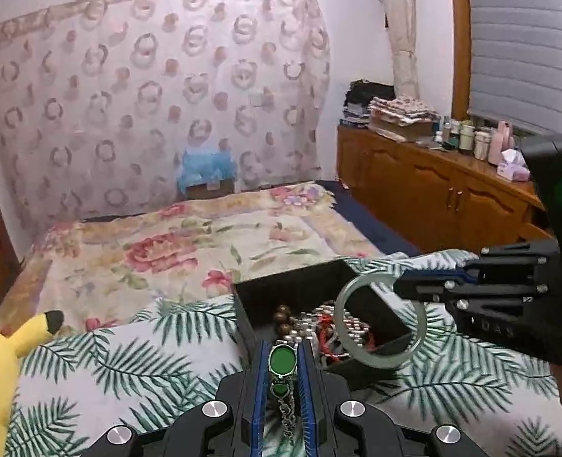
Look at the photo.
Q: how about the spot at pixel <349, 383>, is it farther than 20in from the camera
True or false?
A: false
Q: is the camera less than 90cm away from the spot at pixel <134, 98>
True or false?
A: false
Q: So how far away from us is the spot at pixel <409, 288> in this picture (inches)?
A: Roughly 8.0in from the viewpoint.
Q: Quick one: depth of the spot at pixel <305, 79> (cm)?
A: 199.3cm or so.
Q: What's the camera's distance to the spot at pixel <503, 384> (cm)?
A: About 23.3cm.
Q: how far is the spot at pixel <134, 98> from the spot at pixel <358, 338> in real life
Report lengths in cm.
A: My estimate is 196.1cm.
